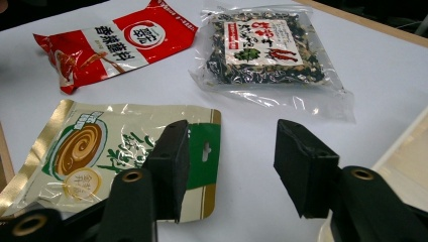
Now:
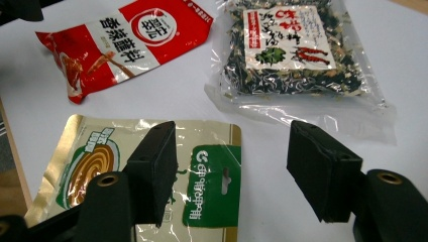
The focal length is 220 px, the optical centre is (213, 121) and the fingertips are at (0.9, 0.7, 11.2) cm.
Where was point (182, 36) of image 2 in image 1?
[169, 42]
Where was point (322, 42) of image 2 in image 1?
[291, 46]
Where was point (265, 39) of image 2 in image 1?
[243, 42]
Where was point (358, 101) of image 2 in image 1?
[322, 88]
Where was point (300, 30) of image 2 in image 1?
[272, 37]
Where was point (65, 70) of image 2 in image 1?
[59, 65]
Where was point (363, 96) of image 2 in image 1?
[326, 85]
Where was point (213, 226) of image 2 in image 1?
[194, 187]
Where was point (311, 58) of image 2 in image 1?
[282, 57]
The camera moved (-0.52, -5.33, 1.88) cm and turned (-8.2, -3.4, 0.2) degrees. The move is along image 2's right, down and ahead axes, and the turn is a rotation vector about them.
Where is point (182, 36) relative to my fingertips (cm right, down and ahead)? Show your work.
Same point in image 1: (169, 42)
Lens distortion: small
With the camera's turn undone = (169, 42) rotated by (8.2, 3.4, -0.2) degrees = (180, 5)
Parallax in y = 5 - 36 = -31 px
Pixels from centre = 5 - 121 = -116 px
Depth = (focal length × move down - pixels from centre × move ahead) / parallax = (220 × (-5.33) - (-116) × 1.88) / (-31) = (-1172.6 - (-218.08)) / (-31) = -954.52 / (-31) = 30.8 cm
Right of the camera = (x - centre x) × depth / focal length = (182 - 213) × 30.8 / 220 = -4.3 cm
Down from the camera = (y - centre y) × depth / focal length = (36 - 121) × 30.8 / 220 = -11.9 cm
Offset = (right, down, depth) - fingertips = (-4.3, -11.9, 30.8) - (0.9, 0.7, 11.2) = (-5.2, -12.6, 19.6) cm
Is that point where the fingertips would close? no
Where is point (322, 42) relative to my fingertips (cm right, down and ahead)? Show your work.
Same point in image 1: (291, 46)
Lens distortion: small
With the camera's turn undone = (291, 46) rotated by (8.2, 3.4, -0.2) degrees = (311, 6)
Parallax in y = 6 - 42 = -36 px
Pixels from centre = 6 - 121 = -115 px
Depth = (focal length × move down - pixels from centre × move ahead) / parallax = (220 × (-5.33) - (-115) × 1.88) / (-36) = (-1172.6 - (-216.2)) / (-36) = -956.4 / (-36) = 26.6 cm
Right of the camera = (x - centre x) × depth / focal length = (322 - 213) × 26.6 / 220 = 13.2 cm
Down from the camera = (y - centre y) × depth / focal length = (42 - 121) × 26.6 / 220 = -9.6 cm
Offset = (right, down, depth) - fingertips = (13.2, -9.6, 26.6) - (0.9, 0.7, 11.2) = (12.3, -10.3, 15.4) cm
Is that point where the fingertips would close? no
